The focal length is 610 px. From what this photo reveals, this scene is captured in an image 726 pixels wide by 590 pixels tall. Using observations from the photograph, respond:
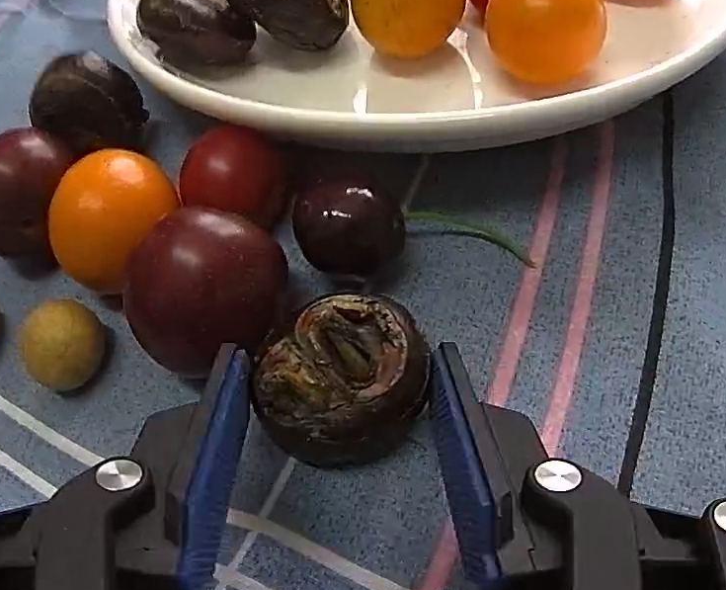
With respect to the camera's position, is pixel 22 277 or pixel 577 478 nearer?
pixel 577 478

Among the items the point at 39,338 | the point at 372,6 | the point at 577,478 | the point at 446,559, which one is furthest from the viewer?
the point at 372,6

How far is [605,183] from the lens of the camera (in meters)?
0.157

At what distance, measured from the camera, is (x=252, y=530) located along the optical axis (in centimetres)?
12.3

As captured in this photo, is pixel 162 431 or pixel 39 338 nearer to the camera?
pixel 162 431

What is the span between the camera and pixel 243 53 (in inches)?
7.51

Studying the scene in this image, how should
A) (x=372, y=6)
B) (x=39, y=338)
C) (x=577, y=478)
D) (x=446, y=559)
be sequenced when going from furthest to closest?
(x=372, y=6) > (x=39, y=338) > (x=446, y=559) > (x=577, y=478)

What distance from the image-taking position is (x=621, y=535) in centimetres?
7.1

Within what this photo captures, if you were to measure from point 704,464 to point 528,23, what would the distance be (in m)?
0.123

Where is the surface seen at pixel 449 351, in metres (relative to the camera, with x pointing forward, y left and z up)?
(0.118, -0.017, -0.011)

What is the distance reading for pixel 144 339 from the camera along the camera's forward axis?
0.129 meters

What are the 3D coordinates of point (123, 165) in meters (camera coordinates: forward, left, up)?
(0.147, 0.062, 0.032)

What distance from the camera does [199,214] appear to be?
0.430 ft

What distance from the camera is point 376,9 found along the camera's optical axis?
165 mm

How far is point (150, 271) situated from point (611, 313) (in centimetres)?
10.6

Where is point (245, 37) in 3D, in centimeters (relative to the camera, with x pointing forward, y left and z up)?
(18.7, 3.9, 8.5)

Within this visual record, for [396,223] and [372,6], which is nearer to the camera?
[396,223]

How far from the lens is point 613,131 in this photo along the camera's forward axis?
16.6 centimetres

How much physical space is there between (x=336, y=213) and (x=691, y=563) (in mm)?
103

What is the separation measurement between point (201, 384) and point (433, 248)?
0.223 ft

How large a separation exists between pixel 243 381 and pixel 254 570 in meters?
0.042

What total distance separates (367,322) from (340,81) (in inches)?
3.83

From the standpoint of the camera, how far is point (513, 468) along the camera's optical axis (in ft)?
0.293
